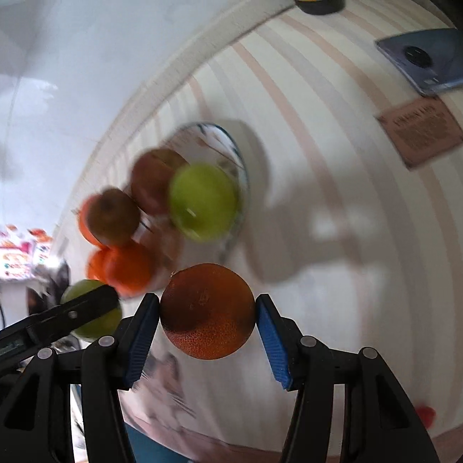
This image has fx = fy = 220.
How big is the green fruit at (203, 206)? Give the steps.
True size: about 6.2 cm
Endpoints: (199, 163), (207, 240)
Size in the image = sqrt((207 - 199)^2 + (240 - 163)^2) = 77 px
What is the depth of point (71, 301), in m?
0.137
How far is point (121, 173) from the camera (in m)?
0.373
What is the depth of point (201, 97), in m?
0.242
